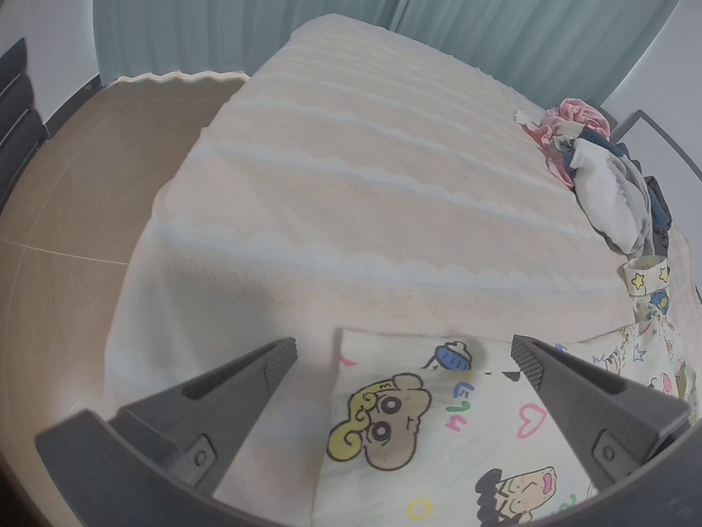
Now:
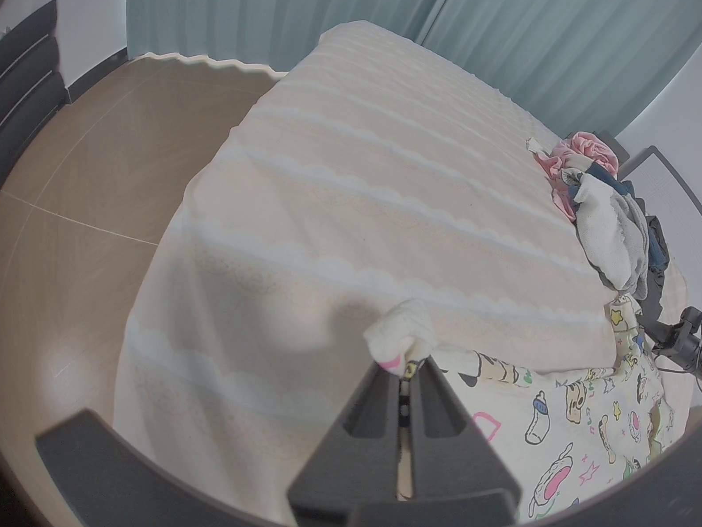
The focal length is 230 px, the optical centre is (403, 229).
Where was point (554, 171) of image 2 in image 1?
[545, 140]
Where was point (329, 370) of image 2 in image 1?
[324, 374]
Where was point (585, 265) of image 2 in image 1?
[590, 231]
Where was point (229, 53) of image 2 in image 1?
[202, 65]
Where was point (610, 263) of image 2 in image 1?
[615, 226]
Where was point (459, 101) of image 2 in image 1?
[439, 79]
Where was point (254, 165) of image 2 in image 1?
[225, 159]
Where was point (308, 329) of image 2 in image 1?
[296, 329]
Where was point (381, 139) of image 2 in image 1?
[361, 120]
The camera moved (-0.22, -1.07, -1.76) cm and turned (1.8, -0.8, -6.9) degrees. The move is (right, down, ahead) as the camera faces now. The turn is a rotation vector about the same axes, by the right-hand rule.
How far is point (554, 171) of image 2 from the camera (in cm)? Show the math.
Match in image 1: (545, 140)
Lens distortion: too large to triangulate
Depth: about 44.9 cm
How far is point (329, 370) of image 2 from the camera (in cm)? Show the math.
Match in image 1: (324, 374)
Lens distortion: too large to triangulate
Depth: about 10.1 cm
